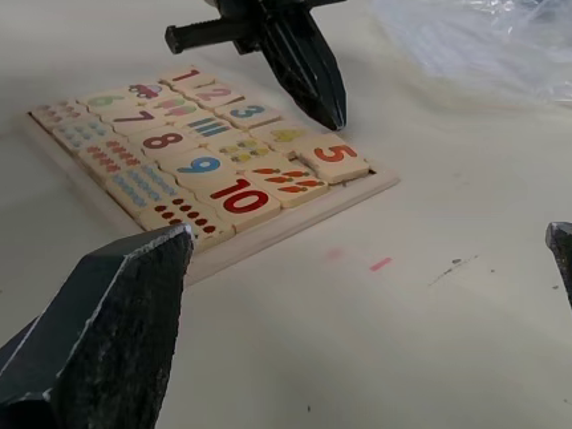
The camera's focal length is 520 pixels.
Can you tell how far the surface at (x=336, y=351) is from the camera? A rough figure will do. Reply in plain English. Answer: 17cm.
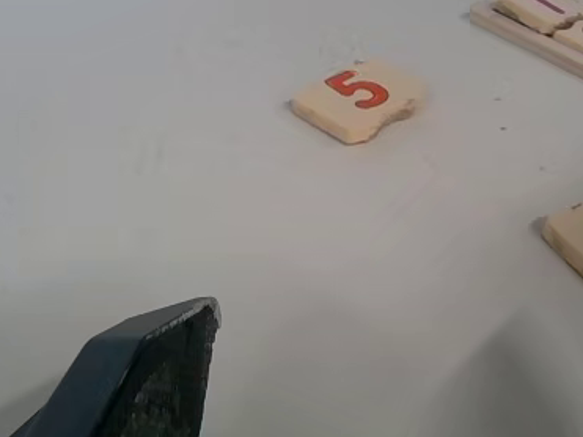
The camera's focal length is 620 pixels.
Can you tell how far the surface at (x=483, y=354) is from the camera? A rough figure will do. Reply in plain English. Answer: 12cm.
